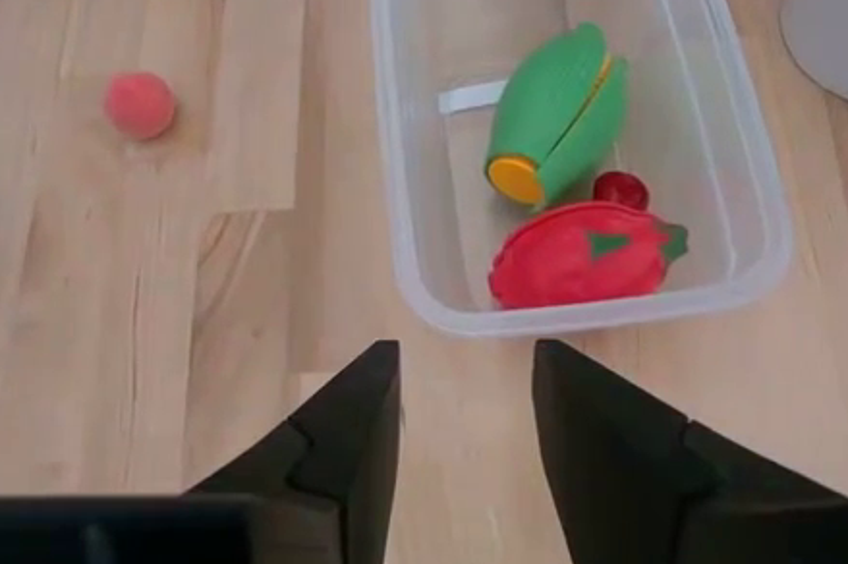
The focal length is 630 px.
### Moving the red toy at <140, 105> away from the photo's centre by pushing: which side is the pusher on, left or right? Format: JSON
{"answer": "right"}

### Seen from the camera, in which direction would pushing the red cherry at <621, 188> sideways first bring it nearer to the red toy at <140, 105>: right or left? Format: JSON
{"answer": "left"}

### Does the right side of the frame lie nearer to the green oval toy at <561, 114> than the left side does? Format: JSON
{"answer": "yes"}

